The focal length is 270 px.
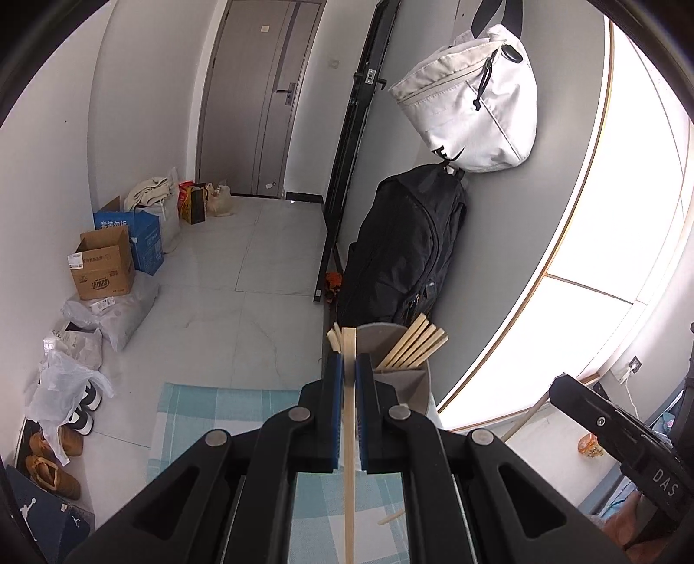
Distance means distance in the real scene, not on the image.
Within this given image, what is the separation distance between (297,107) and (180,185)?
115.4cm

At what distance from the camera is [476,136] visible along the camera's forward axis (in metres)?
0.315

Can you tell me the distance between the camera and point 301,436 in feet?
0.231

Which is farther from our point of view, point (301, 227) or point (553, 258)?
point (301, 227)

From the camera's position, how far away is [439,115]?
0.300m

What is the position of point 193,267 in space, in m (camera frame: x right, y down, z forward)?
(-0.801, -0.150, 1.232)

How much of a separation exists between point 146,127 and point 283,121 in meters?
1.184

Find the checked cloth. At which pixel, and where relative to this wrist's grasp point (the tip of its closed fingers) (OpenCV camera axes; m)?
(204, 417), offset (-0.201, 0.136, 0.181)

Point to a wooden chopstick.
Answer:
[348, 477]

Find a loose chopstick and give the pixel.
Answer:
(391, 517)

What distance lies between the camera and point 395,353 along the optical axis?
29.6 centimetres

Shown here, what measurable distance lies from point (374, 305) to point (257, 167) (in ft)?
7.018

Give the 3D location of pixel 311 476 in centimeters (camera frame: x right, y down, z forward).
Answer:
(-4.5, 23.3, 28.7)

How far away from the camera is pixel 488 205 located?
1.356 ft

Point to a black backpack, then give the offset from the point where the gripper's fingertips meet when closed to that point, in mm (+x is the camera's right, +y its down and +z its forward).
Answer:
(404, 243), offset (100, -126, 323)

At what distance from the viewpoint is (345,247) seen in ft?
4.602

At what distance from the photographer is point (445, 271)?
1.601 ft

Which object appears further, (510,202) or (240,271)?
(240,271)

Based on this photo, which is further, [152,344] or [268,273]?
[268,273]

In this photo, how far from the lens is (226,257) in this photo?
1.369 meters

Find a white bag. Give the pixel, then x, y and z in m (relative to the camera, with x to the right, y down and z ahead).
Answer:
[473,100], at (0.159, -0.246, 0.240)

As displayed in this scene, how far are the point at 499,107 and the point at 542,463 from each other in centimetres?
126.3
